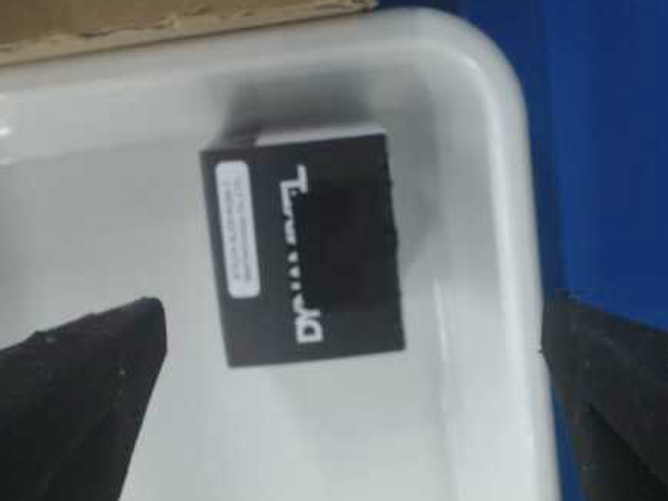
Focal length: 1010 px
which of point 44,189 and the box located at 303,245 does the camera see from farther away point 44,189
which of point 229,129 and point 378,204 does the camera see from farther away point 229,129
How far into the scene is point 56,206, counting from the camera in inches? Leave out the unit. 12.3
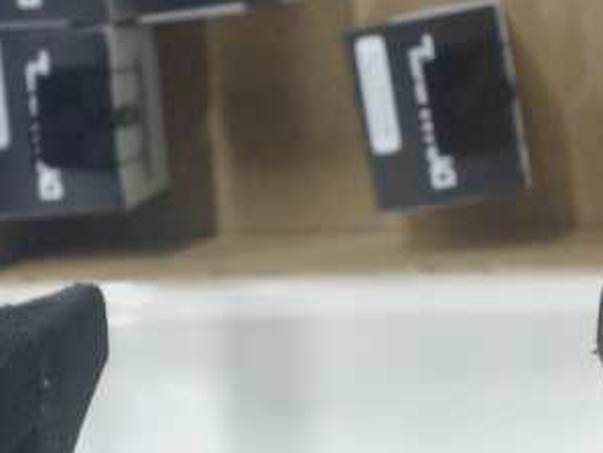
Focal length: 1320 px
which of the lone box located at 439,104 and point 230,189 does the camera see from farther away point 230,189
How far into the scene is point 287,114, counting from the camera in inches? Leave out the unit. 18.4
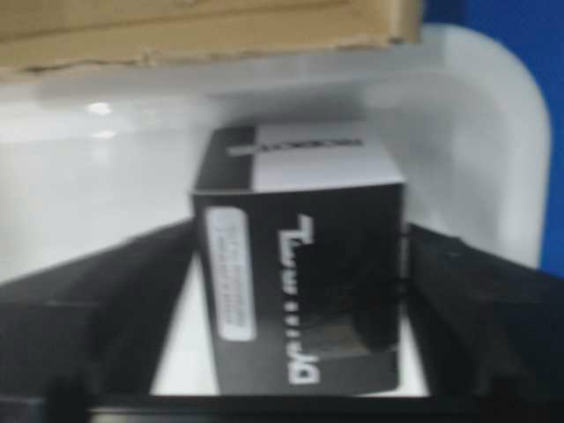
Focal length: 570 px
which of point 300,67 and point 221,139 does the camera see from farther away point 221,139
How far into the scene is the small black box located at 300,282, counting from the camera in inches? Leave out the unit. 5.3
